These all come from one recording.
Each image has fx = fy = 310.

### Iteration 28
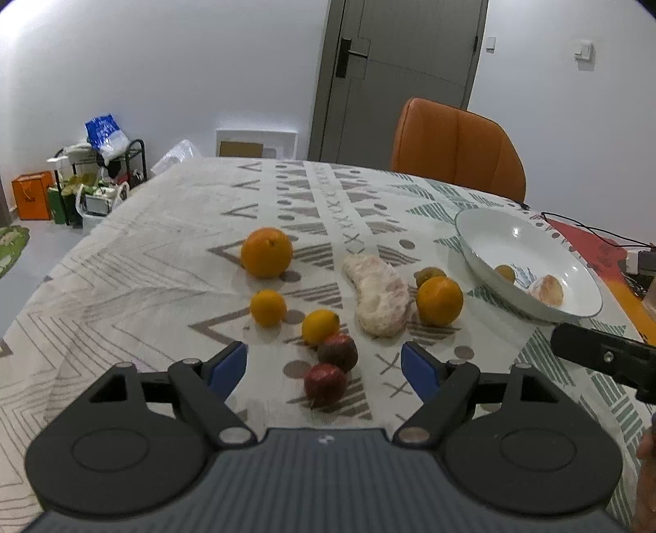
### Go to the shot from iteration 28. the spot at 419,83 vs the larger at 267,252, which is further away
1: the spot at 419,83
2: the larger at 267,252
1: the spot at 419,83

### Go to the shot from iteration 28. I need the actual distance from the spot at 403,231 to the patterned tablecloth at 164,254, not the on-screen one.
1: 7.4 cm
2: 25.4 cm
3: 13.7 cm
2: 25.4 cm


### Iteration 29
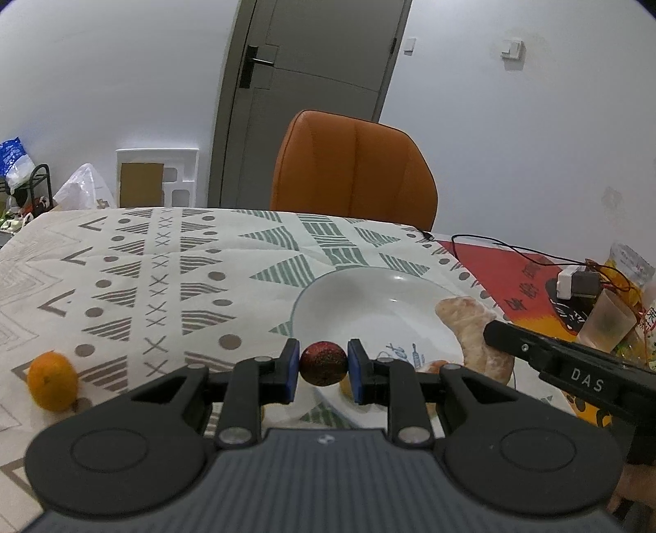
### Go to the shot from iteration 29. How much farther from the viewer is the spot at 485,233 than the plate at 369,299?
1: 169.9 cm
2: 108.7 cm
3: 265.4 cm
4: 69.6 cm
4: 69.6 cm

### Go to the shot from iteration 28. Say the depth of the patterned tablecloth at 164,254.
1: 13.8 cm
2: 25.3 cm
2: 25.3 cm


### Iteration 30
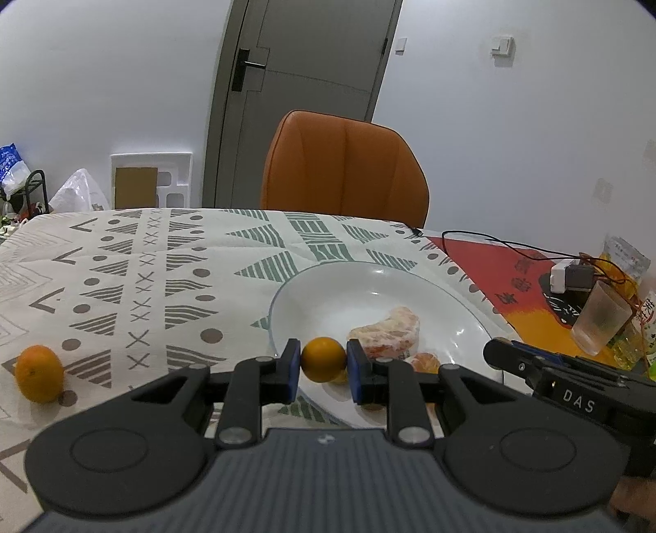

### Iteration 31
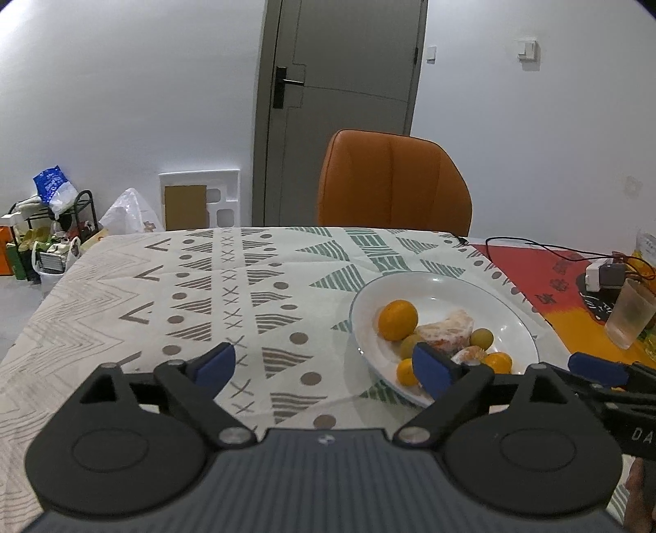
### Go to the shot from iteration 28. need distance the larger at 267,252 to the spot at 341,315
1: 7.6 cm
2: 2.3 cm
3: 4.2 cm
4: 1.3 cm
1: 7.6 cm

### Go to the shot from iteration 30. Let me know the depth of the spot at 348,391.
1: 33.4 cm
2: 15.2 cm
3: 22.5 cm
3: 22.5 cm

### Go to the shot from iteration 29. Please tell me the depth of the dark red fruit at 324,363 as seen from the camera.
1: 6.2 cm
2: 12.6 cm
2: 12.6 cm

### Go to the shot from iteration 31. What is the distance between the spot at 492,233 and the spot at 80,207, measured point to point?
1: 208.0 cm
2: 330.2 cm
1: 208.0 cm

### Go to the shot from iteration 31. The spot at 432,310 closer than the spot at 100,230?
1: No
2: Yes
2: Yes

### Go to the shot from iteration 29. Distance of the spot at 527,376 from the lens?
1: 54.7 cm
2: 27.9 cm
2: 27.9 cm

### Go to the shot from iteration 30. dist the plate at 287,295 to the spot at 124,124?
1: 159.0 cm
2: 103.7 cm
1: 159.0 cm

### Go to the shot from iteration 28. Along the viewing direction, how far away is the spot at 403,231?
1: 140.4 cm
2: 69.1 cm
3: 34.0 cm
3: 34.0 cm

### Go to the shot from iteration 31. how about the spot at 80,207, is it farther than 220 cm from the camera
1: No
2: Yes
1: No

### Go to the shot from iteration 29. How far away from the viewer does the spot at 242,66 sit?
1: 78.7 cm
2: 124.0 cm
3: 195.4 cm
2: 124.0 cm

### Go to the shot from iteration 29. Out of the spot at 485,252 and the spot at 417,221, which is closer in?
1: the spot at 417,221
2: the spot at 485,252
2: the spot at 485,252

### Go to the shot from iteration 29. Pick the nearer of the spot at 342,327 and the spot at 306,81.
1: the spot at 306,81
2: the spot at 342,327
2: the spot at 342,327

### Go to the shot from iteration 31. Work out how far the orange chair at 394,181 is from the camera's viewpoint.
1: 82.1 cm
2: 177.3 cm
1: 82.1 cm

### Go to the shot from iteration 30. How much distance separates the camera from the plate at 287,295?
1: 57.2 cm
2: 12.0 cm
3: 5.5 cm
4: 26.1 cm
4: 26.1 cm

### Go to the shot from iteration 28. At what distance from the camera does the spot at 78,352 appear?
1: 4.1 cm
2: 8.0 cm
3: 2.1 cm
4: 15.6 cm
4: 15.6 cm

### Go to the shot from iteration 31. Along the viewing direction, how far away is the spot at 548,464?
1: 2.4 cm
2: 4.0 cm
2: 4.0 cm

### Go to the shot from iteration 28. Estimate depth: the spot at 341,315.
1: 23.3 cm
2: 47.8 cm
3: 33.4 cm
1: 23.3 cm

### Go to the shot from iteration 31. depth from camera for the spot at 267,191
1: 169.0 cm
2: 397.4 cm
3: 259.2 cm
1: 169.0 cm

